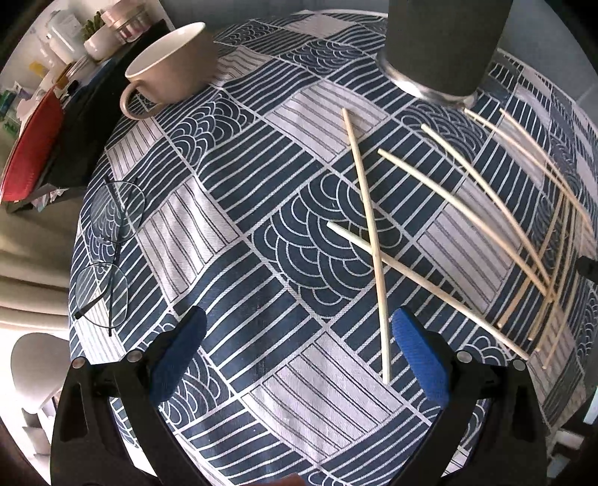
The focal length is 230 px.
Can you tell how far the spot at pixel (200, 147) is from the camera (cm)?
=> 16.9
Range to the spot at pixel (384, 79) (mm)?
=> 168
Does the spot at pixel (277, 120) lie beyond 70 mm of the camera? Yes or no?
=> Yes
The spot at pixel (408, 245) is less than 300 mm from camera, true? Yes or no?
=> Yes
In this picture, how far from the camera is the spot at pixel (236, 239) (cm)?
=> 14.5
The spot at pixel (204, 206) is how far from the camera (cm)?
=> 15.4
